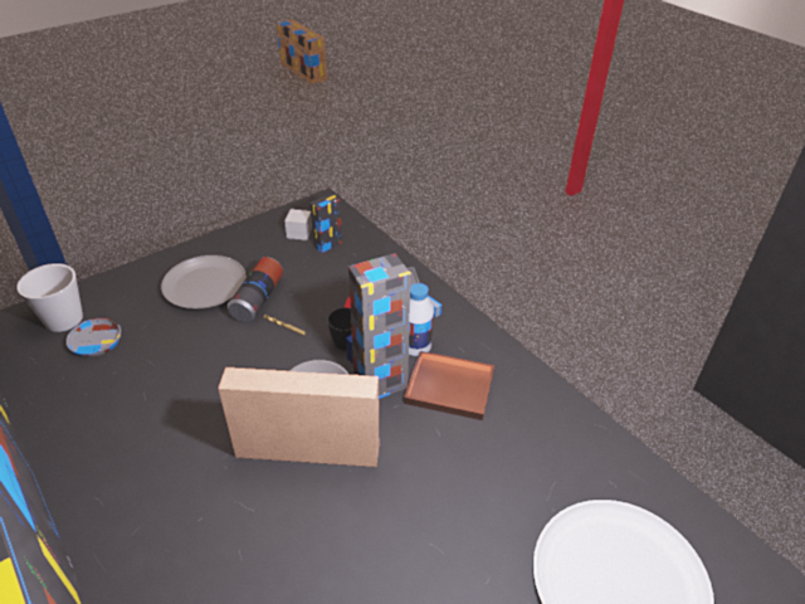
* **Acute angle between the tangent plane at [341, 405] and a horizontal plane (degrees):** 90
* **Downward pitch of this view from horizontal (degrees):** 42
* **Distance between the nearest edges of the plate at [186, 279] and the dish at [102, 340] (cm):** 9.5
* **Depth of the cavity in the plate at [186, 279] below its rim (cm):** 1.3
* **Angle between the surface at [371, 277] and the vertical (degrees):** 88
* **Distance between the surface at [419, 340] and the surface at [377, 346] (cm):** 14.3
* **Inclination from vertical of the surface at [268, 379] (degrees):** 90
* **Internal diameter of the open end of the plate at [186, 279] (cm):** 15.2
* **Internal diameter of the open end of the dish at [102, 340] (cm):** 8.4
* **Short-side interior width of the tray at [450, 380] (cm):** 9.7
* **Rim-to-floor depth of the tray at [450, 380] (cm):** 1.2
